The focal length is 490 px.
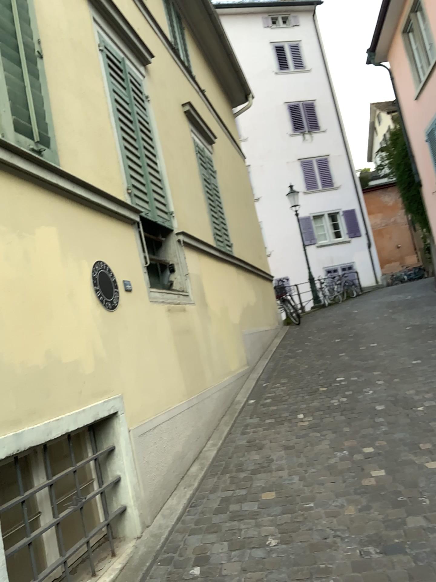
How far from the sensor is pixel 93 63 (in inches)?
156

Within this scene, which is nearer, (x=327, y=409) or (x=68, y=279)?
(x=68, y=279)

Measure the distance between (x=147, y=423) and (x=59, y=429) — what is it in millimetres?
1013

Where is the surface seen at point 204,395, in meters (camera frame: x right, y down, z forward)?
(-0.14, 1.00, 4.59)

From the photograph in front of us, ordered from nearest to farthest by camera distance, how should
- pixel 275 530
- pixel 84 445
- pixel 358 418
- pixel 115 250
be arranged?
1. pixel 275 530
2. pixel 84 445
3. pixel 115 250
4. pixel 358 418

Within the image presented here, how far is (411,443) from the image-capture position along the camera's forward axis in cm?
346

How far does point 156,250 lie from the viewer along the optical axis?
15.4ft

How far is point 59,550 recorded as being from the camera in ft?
8.18

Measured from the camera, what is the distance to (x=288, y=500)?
2998mm

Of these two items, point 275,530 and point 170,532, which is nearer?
point 275,530

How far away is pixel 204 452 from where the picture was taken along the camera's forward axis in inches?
160

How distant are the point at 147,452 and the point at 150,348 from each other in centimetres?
80

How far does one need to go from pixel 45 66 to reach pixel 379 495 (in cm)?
335

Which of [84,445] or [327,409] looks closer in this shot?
[84,445]

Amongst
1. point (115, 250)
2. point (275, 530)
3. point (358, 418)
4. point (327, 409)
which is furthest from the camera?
point (327, 409)

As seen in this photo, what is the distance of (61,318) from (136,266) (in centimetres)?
125

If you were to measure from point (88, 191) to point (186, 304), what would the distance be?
1.73 m

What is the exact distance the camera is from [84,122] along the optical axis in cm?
356

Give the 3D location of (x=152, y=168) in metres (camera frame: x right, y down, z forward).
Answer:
(-0.68, -1.24, 4.98)

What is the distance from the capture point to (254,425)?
14.9 feet

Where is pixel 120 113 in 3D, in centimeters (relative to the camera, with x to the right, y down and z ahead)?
(-88, -157, 434)

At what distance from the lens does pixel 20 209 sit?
2.55 meters

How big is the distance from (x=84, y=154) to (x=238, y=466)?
2.54m
